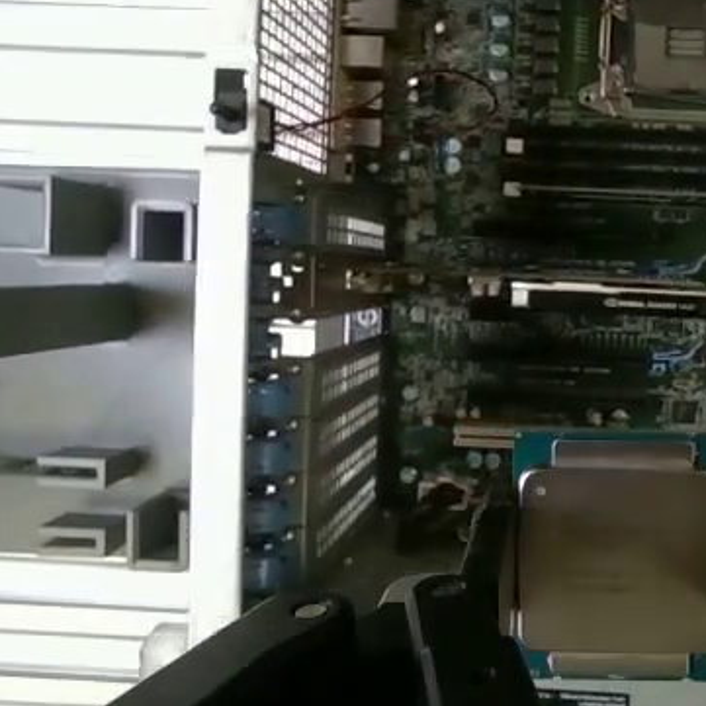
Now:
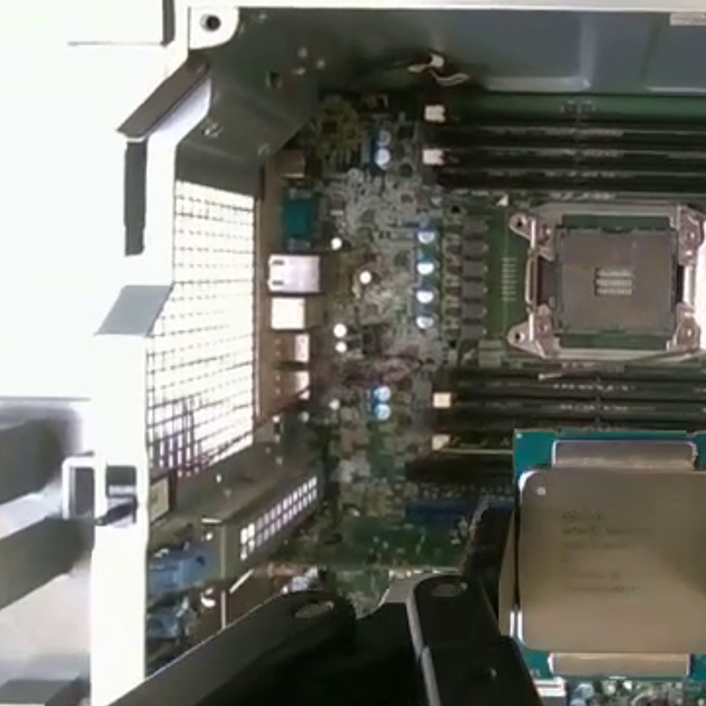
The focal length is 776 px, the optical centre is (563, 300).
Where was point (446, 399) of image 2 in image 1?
[519, 146]
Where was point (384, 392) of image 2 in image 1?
[454, 144]
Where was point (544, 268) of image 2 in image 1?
[617, 28]
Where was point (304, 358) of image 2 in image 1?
[376, 106]
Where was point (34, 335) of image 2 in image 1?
[99, 104]
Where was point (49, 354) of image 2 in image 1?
[114, 124]
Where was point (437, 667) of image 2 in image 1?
on the gripper
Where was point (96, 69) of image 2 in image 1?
out of view
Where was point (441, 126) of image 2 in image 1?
out of view
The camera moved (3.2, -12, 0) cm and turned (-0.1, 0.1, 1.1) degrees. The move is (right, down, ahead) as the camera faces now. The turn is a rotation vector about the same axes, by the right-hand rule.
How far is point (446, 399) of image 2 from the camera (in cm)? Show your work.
In image 1: (519, 146)
Lens distortion: small
Corrected for the turn = (519, 146) rotated by (0.1, -0.1, -1.1) degrees = (515, 145)
Parallax in y = 145 − 399 = -254 px
Pixels from centre = 145 − 300 = -155 px
Depth = (focal length × move down − pixels from centre × move ahead) / parallax = (776 × (-12) − (-155) × 0) / (-254) = (-9312 − 0) / (-254) = -9312 / (-254) = 36.7 cm
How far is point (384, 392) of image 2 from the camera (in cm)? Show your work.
In image 1: (454, 144)
Lens distortion: small
Corrected for the turn = (454, 144) rotated by (0.1, -0.1, -1.1) degrees = (450, 145)
Parallax in y = 145 − 392 = -247 px
Pixels from centre = 145 − 300 = -155 px
Depth = (focal length × move down − pixels from centre × move ahead) / parallax = (776 × (-12) − (-155) × 0) / (-247) = (-9312 − 0) / (-247) = -9312 / (-247) = 37.7 cm
